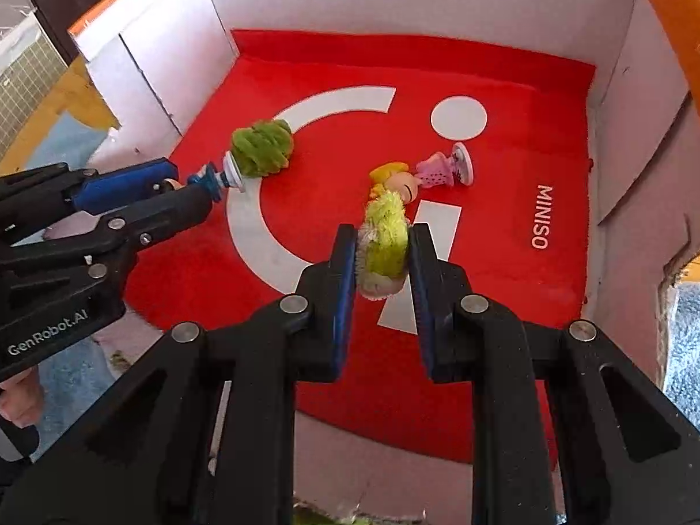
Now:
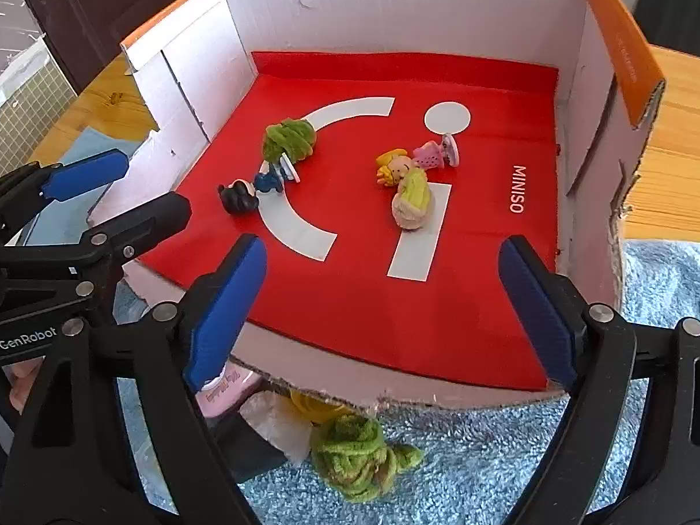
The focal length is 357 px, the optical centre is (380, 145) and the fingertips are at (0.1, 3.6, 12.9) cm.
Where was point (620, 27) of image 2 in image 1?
out of view
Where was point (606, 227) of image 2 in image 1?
[652, 291]
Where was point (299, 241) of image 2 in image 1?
[274, 272]
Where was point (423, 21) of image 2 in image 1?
out of view
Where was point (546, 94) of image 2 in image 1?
[579, 95]
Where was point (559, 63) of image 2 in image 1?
[596, 58]
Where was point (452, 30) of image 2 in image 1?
[469, 10]
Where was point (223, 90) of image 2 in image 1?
[196, 76]
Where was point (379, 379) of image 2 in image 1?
[362, 460]
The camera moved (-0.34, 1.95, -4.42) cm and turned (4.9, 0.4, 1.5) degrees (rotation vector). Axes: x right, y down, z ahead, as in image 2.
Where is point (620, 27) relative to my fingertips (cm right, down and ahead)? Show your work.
Same point in image 1: out of view, so can't triangulate
Estimated depth ~ 11.6 cm
Right of the camera ~ 9.9 cm
Down from the camera ~ -4.8 cm
From the fingertips = (right, down, depth) - fingertips = (9.9, -4.8, 11.6) - (0.1, 3.6, 12.9) = (9.8, -8.4, -1.3) cm
Between the fingers? no
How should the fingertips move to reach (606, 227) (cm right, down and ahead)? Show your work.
Same point in image 1: (652, 291)
Lens distortion: too large to triangulate
Estimated depth ~ 12.5 cm
Right of the camera ~ 9.5 cm
Down from the camera ~ 3.4 cm
From the fingertips = (right, down, depth) - fingertips = (9.5, 3.4, 12.5) - (0.1, 3.6, 12.9) = (9.4, -0.2, -0.4) cm
Between the fingers? no
